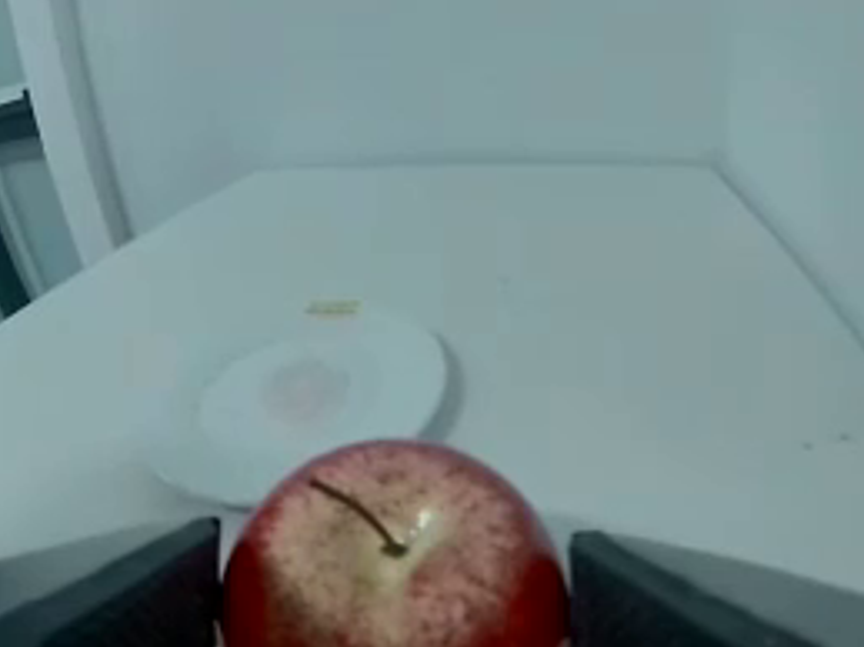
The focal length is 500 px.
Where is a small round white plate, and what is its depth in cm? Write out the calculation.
Location: (275, 401)
Endpoints: (148, 463), (438, 341)
Apparent size = √((438 - 148)² + (463 - 341)²) = 315 px
Real size ≈ 16.8 cm
Depth = focal length × real size / apparent size = 500 × 16.8 / 315 = 26.7 cm
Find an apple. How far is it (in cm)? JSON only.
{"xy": [395, 598], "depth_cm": 6.8}
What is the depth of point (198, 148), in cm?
72.9
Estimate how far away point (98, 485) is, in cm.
22.1
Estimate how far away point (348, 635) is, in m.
0.065
